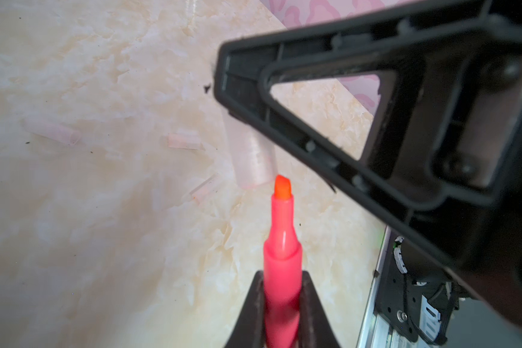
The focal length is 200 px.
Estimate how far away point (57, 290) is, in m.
0.161
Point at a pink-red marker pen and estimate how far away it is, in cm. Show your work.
Pixel: (283, 248)
Endpoints: (263, 261), (301, 261)
Size in the image = 301 - 263 = 38 px
Real size ≈ 1.3 cm
Depth = focal length · real size / size in the image = 200 · 1.3 / 38 = 6.8 cm
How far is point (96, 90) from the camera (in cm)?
23.6
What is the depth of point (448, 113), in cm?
5.2
